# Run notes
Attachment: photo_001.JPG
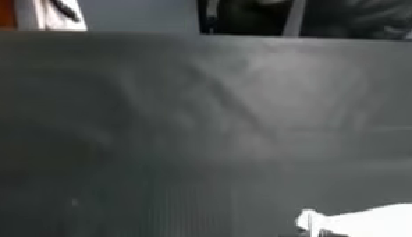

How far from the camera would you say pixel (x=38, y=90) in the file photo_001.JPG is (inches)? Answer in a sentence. The camera is 14.3 inches from pixel (x=38, y=90) in the file photo_001.JPG.
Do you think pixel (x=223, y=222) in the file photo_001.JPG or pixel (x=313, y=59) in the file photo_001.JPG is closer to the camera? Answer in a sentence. Pixel (x=223, y=222) in the file photo_001.JPG is nearer.
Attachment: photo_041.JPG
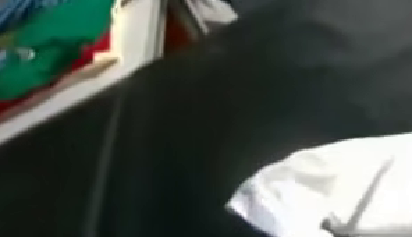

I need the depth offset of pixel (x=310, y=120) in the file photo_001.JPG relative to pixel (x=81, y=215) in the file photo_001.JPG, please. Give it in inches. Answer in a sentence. Pixel (x=310, y=120) in the file photo_001.JPG sits 2.7 inches further back.
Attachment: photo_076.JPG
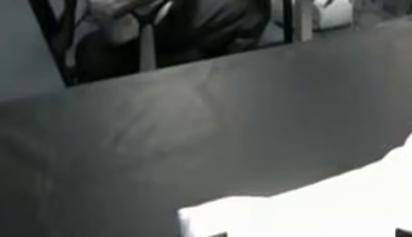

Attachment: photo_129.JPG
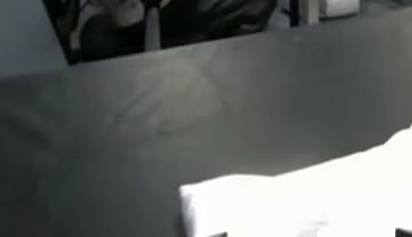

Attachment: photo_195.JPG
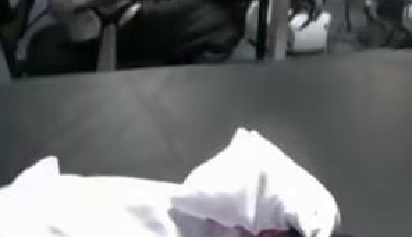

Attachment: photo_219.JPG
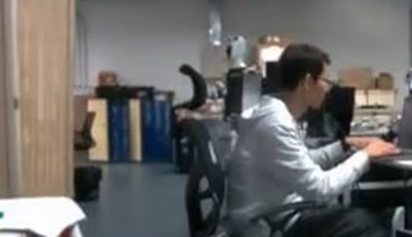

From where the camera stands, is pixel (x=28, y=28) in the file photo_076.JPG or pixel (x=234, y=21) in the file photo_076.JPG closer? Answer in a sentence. The closer one is pixel (x=234, y=21) in the file photo_076.JPG.
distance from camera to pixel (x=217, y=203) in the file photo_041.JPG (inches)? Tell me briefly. Close to 15.3 inches.
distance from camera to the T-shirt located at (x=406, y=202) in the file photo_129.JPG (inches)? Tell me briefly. About 11.6 inches from the camera.
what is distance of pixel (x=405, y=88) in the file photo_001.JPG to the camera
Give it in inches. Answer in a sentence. I'd say 14.3 inches.
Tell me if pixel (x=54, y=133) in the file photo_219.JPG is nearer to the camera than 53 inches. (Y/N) N
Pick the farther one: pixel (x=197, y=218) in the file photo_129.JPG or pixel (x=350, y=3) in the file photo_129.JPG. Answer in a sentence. Pixel (x=350, y=3) in the file photo_129.JPG is further.
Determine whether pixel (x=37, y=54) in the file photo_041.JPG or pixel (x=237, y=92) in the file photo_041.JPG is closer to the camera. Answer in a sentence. Pixel (x=237, y=92) in the file photo_041.JPG is in front.
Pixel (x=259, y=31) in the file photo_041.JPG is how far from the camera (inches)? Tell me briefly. Roughly 22.0 inches.
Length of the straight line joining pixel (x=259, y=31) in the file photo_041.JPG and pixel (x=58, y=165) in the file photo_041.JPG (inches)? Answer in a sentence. I get 10.9 inches.
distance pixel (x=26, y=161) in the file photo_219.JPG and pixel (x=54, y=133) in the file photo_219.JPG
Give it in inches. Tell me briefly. Around 8.3 inches, point to point.
